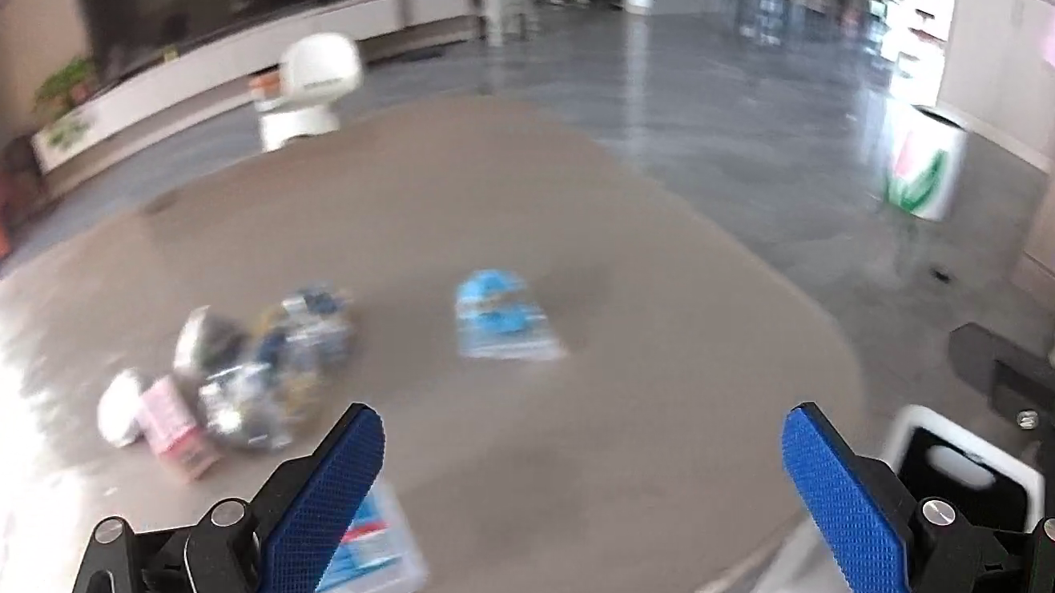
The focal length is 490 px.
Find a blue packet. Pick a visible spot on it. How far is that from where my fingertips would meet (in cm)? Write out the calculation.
Where the fingertips would meet: at (579, 405), depth ~ 13.1 cm
Blue packet: at (505, 317), depth ~ 28.8 cm
Ahead = object depth - fingertip depth = 28.8 - 13.1 = 15.7 cm
Right of the fingertips ~ -4.4 cm
Down from the fingertips ~ -1.1 cm
Distance = sqrt(ahead**2 + right**2 + down**2) = sqrt(15.7**2 + (-4.4)**2 + (-1.1)**2) = 16.3 cm
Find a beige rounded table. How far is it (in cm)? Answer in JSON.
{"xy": [577, 238], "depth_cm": 38.2}
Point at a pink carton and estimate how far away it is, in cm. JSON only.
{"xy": [173, 425], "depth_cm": 19.9}
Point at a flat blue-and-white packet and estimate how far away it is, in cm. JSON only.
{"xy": [372, 550], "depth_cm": 19.1}
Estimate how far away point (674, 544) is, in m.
0.20
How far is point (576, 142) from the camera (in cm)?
52.4
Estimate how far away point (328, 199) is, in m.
0.44
